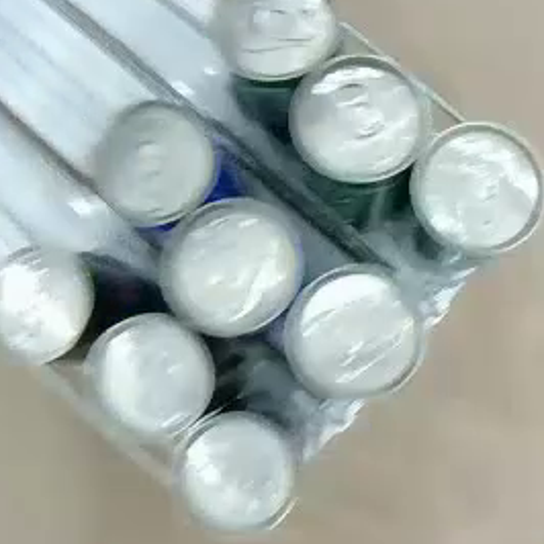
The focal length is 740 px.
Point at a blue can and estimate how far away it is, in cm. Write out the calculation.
Location: (160, 168)
Endpoints: (120, 214), (207, 127)
Size in pixels = sqrt((207 - 120)^2 + (214 - 127)^2) = 123 px
True size: about 4.8 cm
Distance = focal length * true size / size in pixels = 740 * 4.8 / 123 = 28.9 cm
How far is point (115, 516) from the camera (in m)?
0.424
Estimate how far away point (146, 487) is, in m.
0.422
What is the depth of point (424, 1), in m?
0.407
